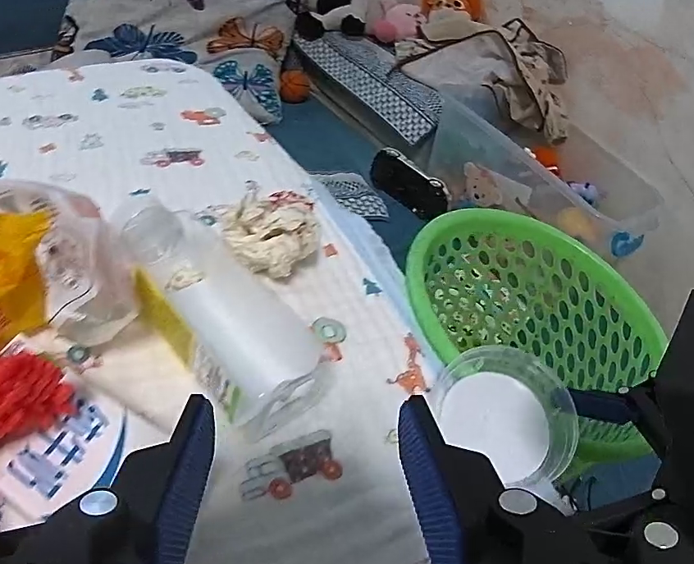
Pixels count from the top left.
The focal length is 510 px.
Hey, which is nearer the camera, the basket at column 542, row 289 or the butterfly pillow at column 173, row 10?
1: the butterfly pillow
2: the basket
2

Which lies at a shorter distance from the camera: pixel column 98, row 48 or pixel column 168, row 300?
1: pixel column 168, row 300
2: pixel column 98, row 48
1

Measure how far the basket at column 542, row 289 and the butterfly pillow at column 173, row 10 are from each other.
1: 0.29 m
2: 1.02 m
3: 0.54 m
2

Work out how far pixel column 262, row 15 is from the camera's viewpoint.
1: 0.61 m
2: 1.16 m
2

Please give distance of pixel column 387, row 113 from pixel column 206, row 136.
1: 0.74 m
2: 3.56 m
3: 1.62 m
1

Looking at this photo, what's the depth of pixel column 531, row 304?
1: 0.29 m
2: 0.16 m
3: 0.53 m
3

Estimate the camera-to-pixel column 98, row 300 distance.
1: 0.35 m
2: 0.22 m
2

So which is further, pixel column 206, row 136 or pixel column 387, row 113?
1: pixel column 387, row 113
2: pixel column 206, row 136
1

